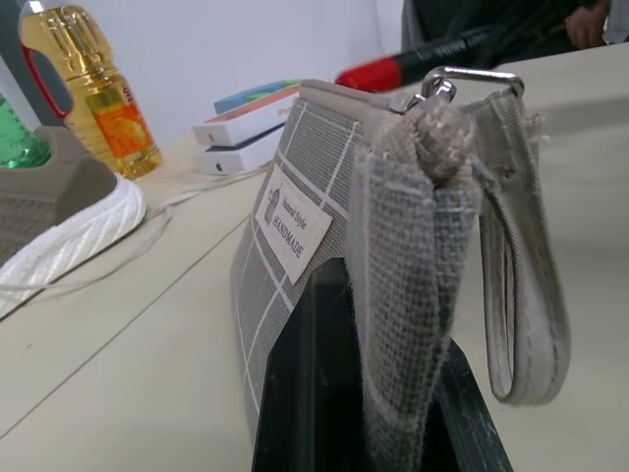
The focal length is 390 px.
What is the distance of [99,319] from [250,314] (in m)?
0.14

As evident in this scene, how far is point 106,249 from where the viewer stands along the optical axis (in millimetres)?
333

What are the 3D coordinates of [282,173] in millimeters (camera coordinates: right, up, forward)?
(-13, 27, 166)

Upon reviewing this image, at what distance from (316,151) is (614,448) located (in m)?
0.12

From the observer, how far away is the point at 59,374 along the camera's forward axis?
208 millimetres

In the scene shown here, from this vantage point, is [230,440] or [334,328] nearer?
[334,328]

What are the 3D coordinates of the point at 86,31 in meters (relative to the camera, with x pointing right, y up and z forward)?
(-0.280, 0.257, 0.479)

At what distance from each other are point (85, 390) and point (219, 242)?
13.5cm

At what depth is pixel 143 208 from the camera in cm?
36.6

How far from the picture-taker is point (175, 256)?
0.29 meters

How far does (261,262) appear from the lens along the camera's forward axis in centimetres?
16.3

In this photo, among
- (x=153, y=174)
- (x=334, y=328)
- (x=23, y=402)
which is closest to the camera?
(x=334, y=328)

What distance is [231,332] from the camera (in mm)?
197

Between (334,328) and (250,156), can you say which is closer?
(334,328)

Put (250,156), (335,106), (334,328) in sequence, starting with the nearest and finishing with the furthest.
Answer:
(334,328)
(335,106)
(250,156)

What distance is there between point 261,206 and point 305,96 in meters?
0.05

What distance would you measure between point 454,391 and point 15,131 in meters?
0.36

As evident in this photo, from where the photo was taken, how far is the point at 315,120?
146mm

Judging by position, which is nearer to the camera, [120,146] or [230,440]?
[230,440]

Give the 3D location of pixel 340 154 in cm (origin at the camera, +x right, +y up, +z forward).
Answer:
(0.9, 2.6, 12.2)

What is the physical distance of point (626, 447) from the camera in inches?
4.02

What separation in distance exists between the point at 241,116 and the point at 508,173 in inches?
15.83

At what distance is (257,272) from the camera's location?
0.17 metres
